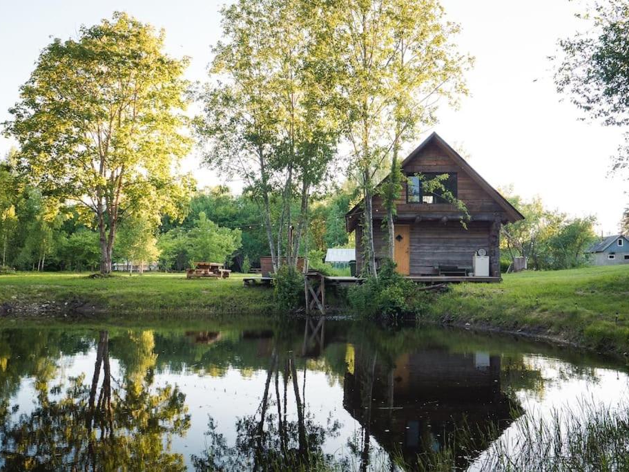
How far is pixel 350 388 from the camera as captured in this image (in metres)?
9.99

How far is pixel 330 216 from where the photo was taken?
232 feet

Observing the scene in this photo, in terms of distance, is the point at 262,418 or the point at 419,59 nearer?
the point at 262,418

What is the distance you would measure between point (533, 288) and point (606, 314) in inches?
237

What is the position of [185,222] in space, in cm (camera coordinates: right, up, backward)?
(-1853, 199, -7766)

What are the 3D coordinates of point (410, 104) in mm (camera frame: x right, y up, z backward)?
(4131, 5645, -23257)

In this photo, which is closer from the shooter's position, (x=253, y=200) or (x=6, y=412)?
(x=6, y=412)

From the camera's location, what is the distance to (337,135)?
23138mm

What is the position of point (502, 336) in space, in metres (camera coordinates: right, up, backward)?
(5.93, -3.15, -17.00)

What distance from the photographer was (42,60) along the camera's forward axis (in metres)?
30.6

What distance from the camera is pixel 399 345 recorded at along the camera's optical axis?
1522 centimetres

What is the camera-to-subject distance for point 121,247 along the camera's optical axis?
4438 cm

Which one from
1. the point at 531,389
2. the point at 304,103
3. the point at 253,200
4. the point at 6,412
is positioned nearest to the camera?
the point at 6,412

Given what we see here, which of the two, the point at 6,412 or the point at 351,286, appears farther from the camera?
the point at 351,286

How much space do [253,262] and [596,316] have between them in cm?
6054

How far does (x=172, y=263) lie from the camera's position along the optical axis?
197 ft

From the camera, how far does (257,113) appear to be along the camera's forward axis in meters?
27.3

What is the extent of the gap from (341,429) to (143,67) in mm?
29237

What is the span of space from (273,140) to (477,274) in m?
12.1

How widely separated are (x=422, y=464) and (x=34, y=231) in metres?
52.0

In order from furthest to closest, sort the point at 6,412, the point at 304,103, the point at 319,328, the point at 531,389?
the point at 304,103 > the point at 319,328 > the point at 531,389 > the point at 6,412

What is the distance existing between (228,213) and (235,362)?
216 feet

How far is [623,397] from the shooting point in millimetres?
8639
